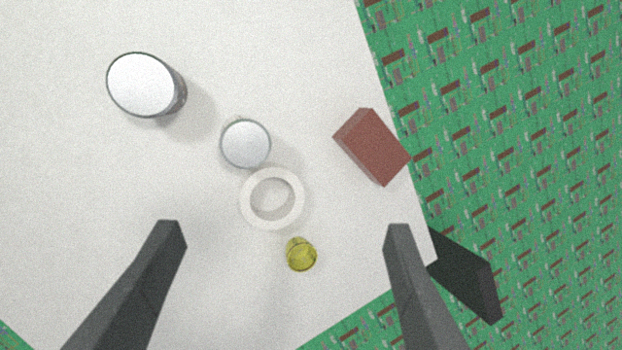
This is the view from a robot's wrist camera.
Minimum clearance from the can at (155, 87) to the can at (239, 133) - 2.4 inches
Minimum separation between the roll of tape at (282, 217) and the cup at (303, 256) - 1.8 inches
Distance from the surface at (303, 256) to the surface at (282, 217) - 4.6 inches
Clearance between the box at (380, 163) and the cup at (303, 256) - 6.6 inches
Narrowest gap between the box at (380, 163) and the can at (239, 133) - 5.1 inches
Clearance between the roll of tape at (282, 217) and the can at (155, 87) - 5.5 inches
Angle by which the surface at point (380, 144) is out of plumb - 90°
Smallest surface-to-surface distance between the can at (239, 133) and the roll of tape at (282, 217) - 0.9 inches
